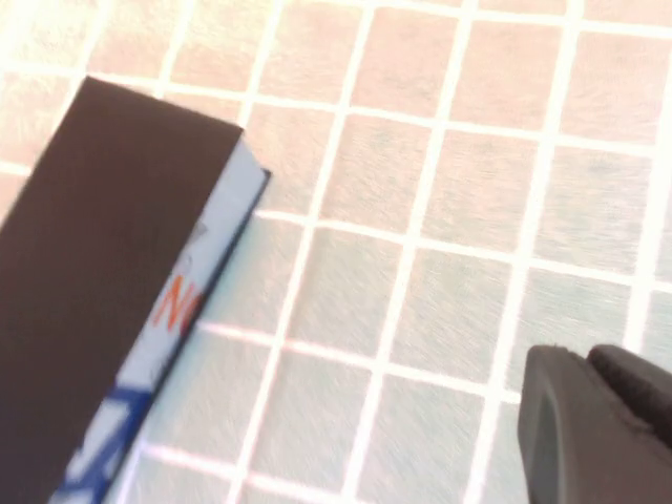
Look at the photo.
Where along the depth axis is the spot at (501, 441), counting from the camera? Around 21.2 centimeters
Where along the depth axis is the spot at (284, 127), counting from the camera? Around 25.8 centimeters
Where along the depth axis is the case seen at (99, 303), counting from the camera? Around 20.5 centimeters
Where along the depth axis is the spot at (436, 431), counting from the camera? Around 21.7 centimeters
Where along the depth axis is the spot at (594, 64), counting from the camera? Around 24.0 centimeters
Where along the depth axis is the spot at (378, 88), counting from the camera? Around 25.5 centimeters
